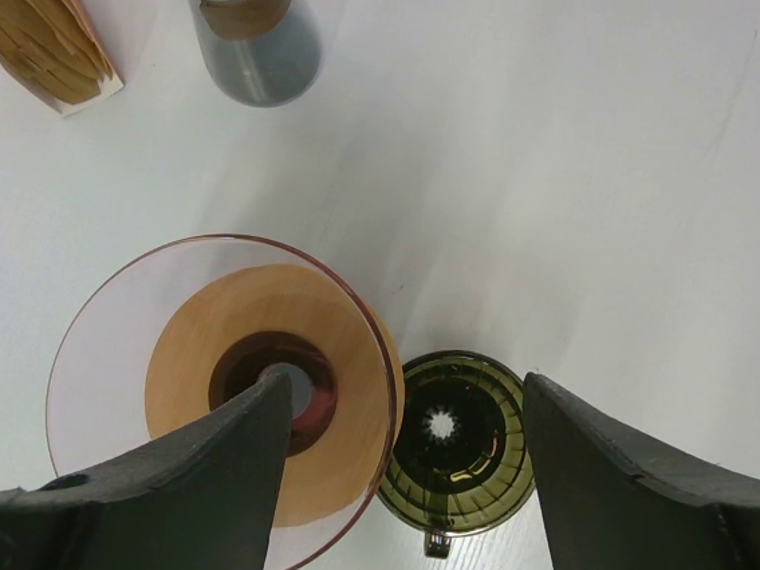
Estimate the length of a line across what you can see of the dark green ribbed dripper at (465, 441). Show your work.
True size ~ 12.1 cm
Endpoints: (442, 557), (483, 356)
Size in pixels = sqrt((483 - 442)**2 + (557 - 356)**2) = 205 px
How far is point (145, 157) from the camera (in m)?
0.40
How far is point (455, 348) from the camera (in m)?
0.39
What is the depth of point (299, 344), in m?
0.24
